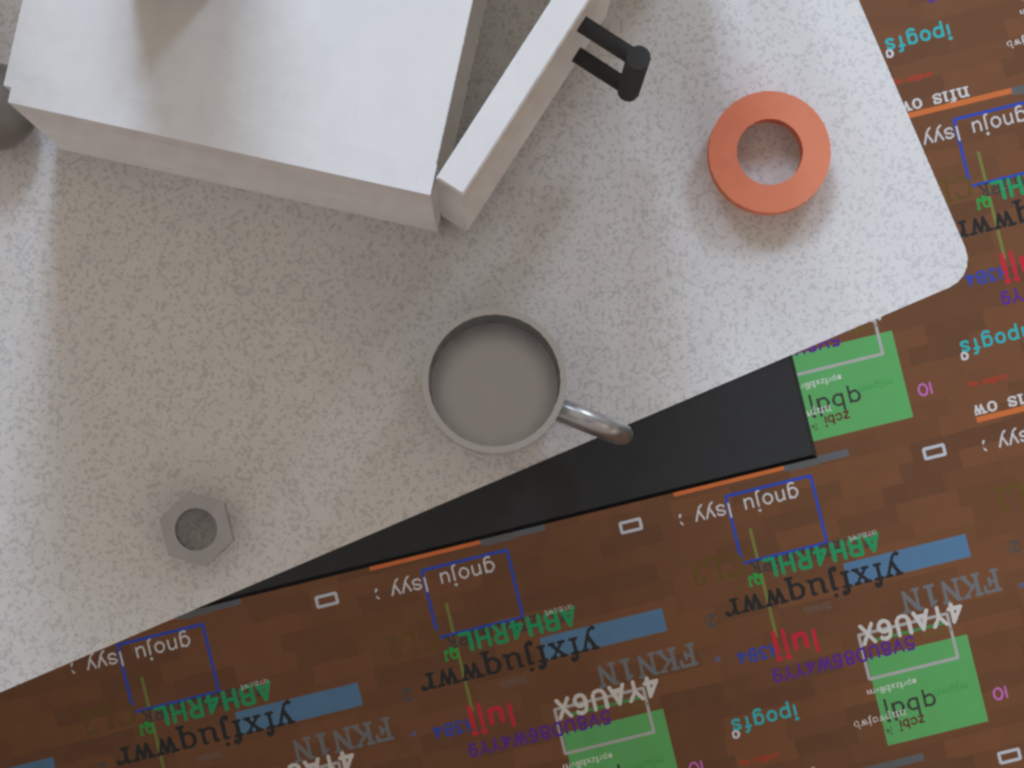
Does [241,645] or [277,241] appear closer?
[277,241]

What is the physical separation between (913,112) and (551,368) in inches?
30.08

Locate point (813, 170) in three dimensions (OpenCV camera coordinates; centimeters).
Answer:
(14.6, -10.3, 207.7)

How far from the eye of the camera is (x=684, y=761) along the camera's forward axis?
2.779 metres

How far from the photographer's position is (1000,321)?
2.789 meters

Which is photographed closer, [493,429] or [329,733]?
[493,429]

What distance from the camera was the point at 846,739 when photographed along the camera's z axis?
9.119 ft

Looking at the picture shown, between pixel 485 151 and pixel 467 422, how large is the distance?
252mm

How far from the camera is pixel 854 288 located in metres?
2.095

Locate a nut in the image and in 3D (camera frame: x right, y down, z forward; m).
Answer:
(172, 527), at (-0.163, 0.069, 2.072)

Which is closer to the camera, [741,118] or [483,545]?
[741,118]

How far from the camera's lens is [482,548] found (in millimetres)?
2783

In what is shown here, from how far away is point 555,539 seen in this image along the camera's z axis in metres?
2.783

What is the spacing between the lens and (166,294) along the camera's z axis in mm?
2093

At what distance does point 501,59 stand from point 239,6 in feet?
0.841

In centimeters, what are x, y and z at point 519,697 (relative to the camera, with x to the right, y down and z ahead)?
(0.5, 20.2, 277.9)

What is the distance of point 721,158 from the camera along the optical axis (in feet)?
6.815

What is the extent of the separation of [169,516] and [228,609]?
0.713 meters
